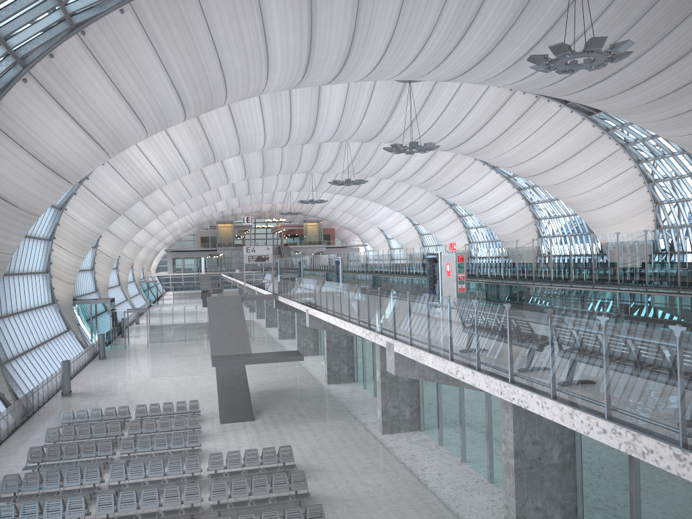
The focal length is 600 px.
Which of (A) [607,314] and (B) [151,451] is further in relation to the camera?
(B) [151,451]

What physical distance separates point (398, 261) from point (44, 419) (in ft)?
59.8

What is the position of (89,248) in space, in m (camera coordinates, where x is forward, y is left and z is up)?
(45.19, 19.34, 0.84)

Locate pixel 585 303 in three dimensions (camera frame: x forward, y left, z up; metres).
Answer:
(13.89, -5.55, -1.03)

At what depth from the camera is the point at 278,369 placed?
3711cm

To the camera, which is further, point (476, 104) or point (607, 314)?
point (476, 104)

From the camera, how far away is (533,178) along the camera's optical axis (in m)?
55.2

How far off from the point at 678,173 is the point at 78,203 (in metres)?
44.9

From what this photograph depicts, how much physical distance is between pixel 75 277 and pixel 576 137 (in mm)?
40634

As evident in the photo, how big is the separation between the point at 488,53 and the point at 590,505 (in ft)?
77.8

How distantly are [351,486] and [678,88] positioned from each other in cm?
2890

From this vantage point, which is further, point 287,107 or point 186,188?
point 186,188

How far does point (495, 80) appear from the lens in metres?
35.3

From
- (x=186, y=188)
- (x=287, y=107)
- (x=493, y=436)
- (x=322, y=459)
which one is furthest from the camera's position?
(x=186, y=188)

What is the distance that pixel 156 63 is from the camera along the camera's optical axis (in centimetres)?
2420

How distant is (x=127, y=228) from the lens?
2401 inches

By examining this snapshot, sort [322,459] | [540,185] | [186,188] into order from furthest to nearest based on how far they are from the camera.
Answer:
[186,188], [540,185], [322,459]

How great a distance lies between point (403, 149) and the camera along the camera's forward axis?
4150cm

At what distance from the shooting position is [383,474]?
60.9 ft

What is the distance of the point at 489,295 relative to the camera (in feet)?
60.5

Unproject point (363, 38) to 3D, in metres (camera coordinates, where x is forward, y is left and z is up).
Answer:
(27.56, -0.82, 10.18)

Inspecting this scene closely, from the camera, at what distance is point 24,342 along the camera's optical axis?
33.2 metres

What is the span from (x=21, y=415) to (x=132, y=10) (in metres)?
17.8
